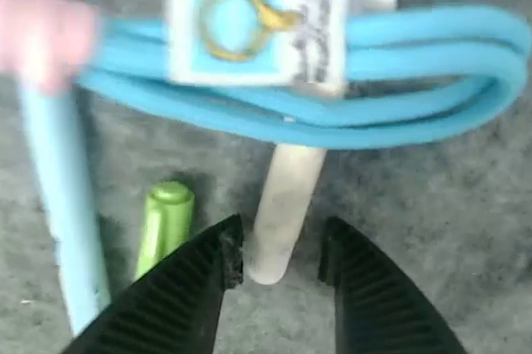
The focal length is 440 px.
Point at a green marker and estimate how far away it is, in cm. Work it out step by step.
Position in the image: (159, 221)
Edges: (142, 227), (189, 233)
Span in pixels = sqrt((189 - 142)^2 + (233 - 227)^2) = 47 px
True span: about 1.2 cm
Distance from the camera = focal length * true span / span in pixels = 440 * 1.2 / 47 = 11.2 cm
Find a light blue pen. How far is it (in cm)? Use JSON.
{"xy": [56, 192], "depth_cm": 11.6}
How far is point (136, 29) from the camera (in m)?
0.09
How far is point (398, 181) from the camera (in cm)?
12.2
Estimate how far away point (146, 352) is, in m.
0.08
